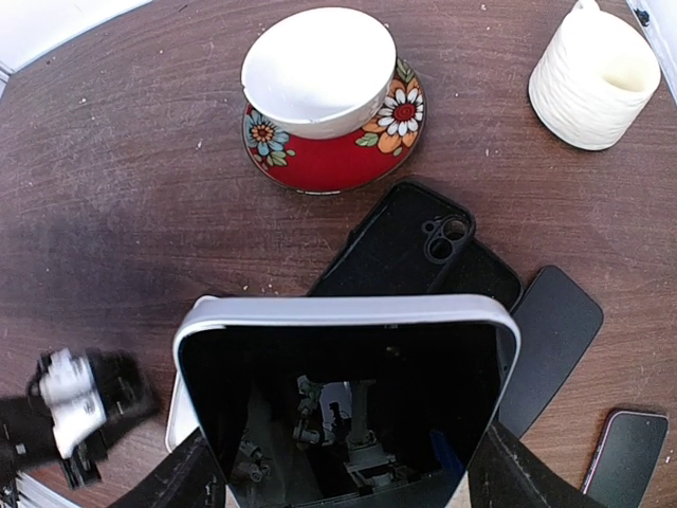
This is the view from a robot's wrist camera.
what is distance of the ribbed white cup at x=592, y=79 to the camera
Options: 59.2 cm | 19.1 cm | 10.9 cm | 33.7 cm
19.1 cm
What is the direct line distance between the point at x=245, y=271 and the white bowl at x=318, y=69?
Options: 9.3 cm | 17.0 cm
17.0 cm
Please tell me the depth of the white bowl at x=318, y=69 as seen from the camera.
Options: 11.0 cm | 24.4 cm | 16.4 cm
24.4 cm
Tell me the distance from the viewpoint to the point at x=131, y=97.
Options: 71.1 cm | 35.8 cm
35.8 cm
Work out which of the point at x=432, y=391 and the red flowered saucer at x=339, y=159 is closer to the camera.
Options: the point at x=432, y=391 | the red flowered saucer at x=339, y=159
the point at x=432, y=391
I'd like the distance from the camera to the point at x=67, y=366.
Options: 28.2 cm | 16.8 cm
16.8 cm
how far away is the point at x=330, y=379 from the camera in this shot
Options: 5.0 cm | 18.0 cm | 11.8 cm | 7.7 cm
7.7 cm
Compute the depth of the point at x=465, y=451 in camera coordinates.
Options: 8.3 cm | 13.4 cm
8.3 cm
